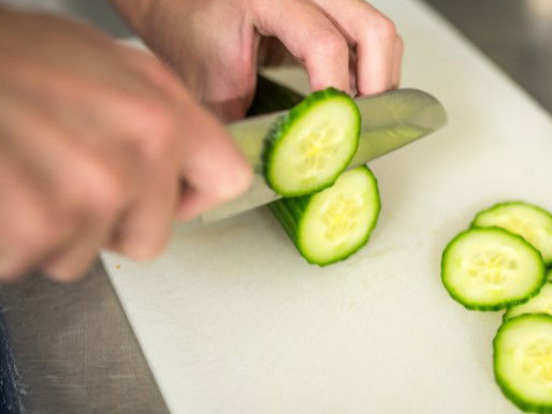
Measured from the camera, the cucumber slice at (547, 365) is 482 mm away.
